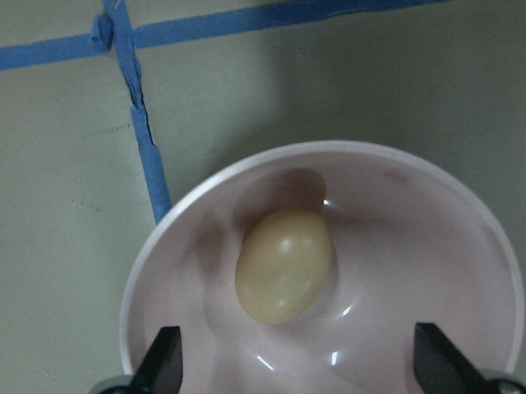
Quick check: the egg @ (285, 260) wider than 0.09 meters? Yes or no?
no
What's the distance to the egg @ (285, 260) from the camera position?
165 millimeters
